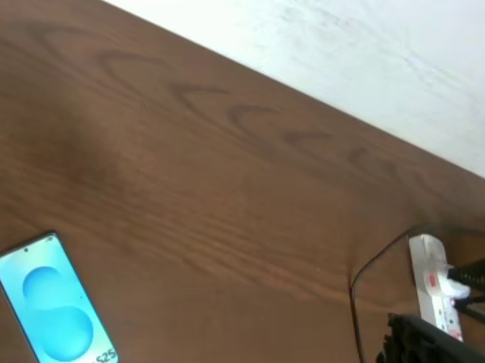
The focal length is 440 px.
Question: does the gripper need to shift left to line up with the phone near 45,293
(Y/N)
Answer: Y

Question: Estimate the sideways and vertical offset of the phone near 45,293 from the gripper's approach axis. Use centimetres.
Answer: Go 14 cm left and 21 cm down.

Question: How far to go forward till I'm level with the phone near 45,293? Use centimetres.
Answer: About 26 cm along the axis.

